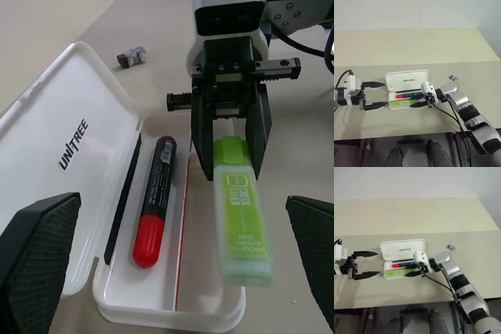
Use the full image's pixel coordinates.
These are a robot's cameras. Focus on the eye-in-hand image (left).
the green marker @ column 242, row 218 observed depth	15.3 centimeters
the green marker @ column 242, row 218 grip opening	2.4 centimeters
